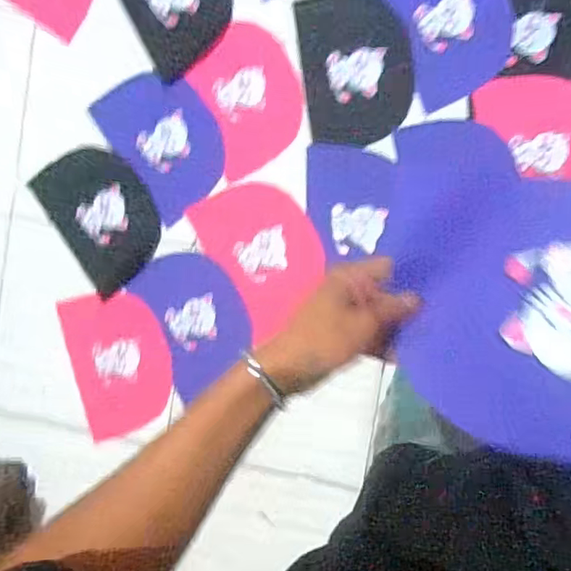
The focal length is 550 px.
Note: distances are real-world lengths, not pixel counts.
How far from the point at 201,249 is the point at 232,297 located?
11.3 centimetres

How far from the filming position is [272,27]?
3.608 ft

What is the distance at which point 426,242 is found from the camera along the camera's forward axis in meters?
1.00

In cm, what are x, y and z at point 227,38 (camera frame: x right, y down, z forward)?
(-10.1, -47.6, 113.8)

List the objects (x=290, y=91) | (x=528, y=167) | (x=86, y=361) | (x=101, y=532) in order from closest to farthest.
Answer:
(x=101, y=532) < (x=528, y=167) < (x=290, y=91) < (x=86, y=361)

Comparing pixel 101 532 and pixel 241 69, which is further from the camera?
pixel 241 69

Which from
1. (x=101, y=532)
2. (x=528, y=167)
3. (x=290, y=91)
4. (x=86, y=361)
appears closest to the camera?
(x=101, y=532)

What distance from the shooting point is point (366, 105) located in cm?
103.4

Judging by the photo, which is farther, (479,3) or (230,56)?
(230,56)

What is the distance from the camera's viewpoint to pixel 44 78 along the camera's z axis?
1259mm

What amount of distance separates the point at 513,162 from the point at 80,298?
88.5 centimetres

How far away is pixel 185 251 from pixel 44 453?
23.88 inches

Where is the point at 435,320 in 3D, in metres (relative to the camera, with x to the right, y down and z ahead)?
(0.279, 0.065, 0.986)

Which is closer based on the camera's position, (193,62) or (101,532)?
(101,532)

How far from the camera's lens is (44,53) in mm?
1251

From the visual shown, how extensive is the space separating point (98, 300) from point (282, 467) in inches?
19.77

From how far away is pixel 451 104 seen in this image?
3.242ft

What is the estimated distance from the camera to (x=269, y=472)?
43.99 inches

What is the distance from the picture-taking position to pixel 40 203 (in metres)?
1.28

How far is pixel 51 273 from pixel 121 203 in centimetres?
30.1

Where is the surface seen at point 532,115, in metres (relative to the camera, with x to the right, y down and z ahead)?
(0.437, -0.301, 0.933)

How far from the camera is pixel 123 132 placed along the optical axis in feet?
3.90

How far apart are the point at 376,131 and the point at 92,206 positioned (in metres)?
0.58
